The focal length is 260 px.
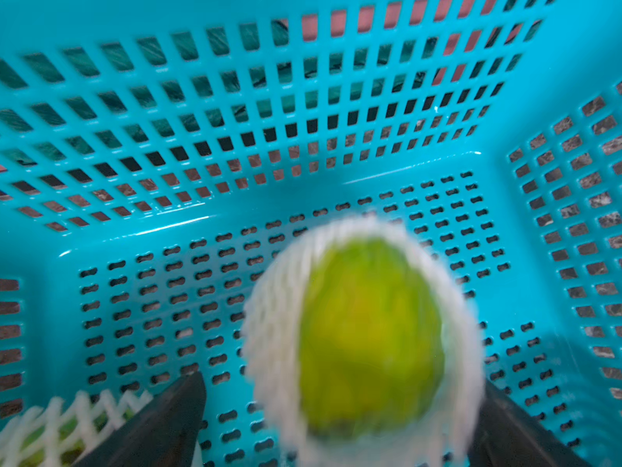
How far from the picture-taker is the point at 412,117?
0.140 meters

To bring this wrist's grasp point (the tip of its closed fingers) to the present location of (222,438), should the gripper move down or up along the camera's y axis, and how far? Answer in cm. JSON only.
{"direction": "down", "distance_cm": 4.8}

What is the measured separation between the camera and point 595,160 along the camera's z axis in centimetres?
12.7

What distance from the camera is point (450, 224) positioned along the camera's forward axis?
0.166 metres

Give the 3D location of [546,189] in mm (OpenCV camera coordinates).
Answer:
(144, -25, 151)

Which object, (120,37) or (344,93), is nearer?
(120,37)

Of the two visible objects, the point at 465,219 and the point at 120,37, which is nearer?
the point at 120,37

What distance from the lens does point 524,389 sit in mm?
144

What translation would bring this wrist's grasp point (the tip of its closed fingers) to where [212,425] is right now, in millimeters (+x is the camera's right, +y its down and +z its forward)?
(-58, 41, 45)

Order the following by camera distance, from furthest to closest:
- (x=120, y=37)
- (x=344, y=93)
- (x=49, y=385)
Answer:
(x=49, y=385) → (x=344, y=93) → (x=120, y=37)

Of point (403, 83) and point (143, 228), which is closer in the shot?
point (403, 83)

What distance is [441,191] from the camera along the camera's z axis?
0.559 ft

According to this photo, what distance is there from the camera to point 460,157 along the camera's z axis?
175mm

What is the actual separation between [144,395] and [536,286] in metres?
0.234

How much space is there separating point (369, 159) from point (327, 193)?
3.3 centimetres

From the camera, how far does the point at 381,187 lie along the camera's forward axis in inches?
6.69

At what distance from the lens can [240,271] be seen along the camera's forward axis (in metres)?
0.158

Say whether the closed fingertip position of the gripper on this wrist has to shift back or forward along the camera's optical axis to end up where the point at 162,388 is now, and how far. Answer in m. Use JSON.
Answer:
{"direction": "forward", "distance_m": 0.048}

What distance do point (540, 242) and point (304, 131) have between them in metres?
0.161

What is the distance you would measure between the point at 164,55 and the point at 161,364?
0.445 ft

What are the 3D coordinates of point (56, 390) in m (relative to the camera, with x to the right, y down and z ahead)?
(-0.129, 0.075, 0.140)

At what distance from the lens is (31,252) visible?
143mm

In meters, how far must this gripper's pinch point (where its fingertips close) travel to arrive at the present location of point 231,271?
0.089

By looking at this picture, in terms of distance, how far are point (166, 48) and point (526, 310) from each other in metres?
0.216

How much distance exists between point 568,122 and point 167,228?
0.239 meters

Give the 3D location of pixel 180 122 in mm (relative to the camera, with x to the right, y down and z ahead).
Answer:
(-52, -42, 111)

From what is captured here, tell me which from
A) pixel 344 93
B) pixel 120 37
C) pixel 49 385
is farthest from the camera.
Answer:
pixel 49 385
